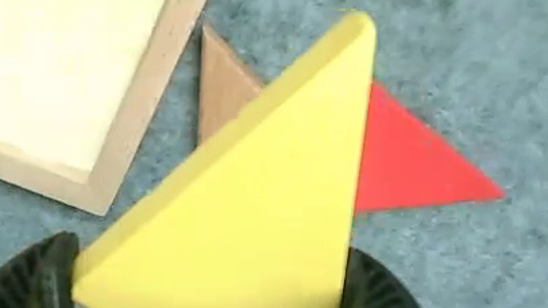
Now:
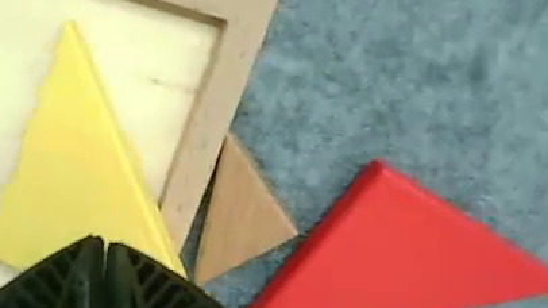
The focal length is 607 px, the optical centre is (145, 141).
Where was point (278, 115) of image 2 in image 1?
[274, 18]
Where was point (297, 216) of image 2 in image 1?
hidden
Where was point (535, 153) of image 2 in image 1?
[489, 76]
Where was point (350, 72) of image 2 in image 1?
out of view
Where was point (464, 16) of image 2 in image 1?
out of view
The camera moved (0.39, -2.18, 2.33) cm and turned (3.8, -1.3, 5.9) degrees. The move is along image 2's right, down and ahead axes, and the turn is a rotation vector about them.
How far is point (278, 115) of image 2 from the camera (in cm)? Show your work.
In image 1: (274, 18)
Lens distortion: small
Corrected for the turn = (274, 18) rotated by (-3.8, 1.3, -5.9) degrees = (276, 46)
Shift in y = 46 - 115 = -69 px
Pixels from centre = 46 - 141 = -95 px
Depth = (focal length * move down - pixels from centre * move ahead) / shift = (607 * (-2.18) - (-95) * 2.33) / (-69) = (-1323.26 - (-221.35)) / (-69) = -1101.91 / (-69) = 16.0 cm
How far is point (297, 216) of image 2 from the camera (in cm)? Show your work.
In image 1: hidden, so can't triangulate
Estimated depth ≈ 17.1 cm
